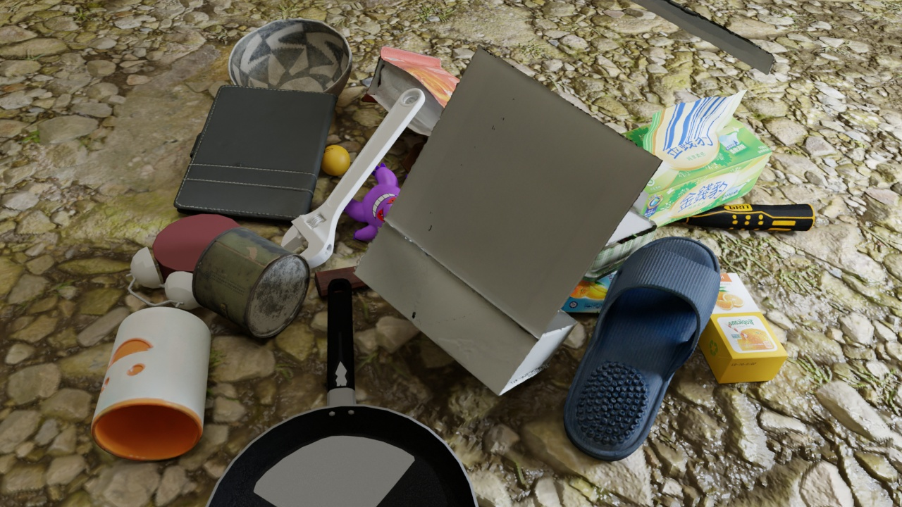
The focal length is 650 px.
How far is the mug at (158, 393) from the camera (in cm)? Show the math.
Opposite edges: (151, 307), (151, 461)
Actual size ≈ 13.2 cm
Apparent size = 461 - 307 = 154 px
Depth = focal length · actual size / apparent size = 650 · 13.2 / 154 = 55.7 cm
